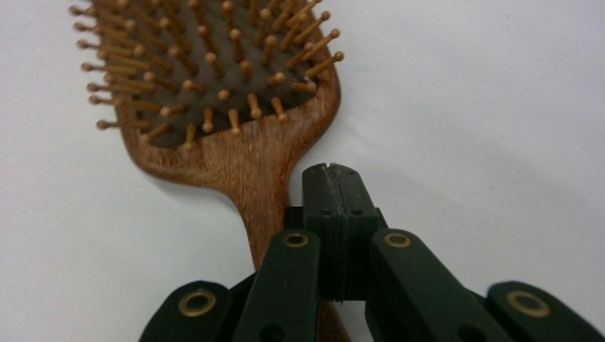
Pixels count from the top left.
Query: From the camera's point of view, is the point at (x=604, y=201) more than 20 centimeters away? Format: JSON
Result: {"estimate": false}
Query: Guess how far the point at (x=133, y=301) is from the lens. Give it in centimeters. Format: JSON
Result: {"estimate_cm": 11.4}
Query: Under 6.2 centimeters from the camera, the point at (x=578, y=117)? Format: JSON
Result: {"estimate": false}
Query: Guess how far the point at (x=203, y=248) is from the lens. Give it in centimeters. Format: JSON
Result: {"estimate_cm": 11.8}
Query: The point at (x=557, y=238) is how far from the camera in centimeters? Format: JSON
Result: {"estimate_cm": 11.7}
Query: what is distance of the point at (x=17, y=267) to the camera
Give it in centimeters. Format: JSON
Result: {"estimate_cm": 11.4}
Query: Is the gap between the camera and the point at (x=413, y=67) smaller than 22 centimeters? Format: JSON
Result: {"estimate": true}
